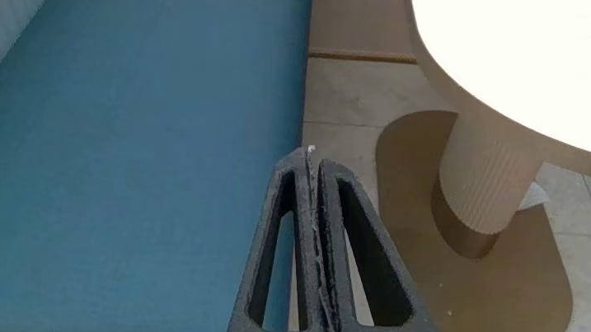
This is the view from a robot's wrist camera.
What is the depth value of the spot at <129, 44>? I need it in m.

Approximately 0.942 m.

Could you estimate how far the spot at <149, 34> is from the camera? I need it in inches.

38.2 in, roughly.

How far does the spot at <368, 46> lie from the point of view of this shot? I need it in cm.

The camera is 183.9 cm from the spot at <368, 46>.

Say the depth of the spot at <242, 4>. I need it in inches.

Around 41.3 in.

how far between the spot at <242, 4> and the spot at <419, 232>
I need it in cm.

Estimated: 68.4 cm.

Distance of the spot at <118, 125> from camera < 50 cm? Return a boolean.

false

